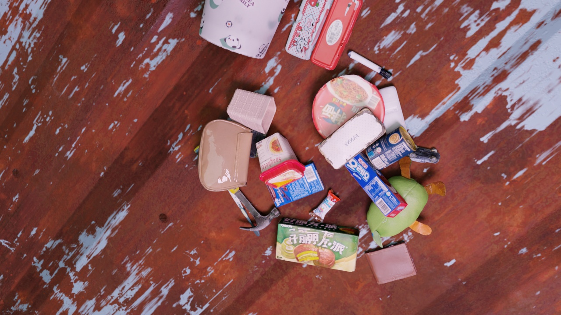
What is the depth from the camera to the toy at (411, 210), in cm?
110.0
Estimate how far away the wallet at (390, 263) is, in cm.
116.9
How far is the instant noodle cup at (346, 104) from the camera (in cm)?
109.4
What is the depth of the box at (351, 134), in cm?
104.9
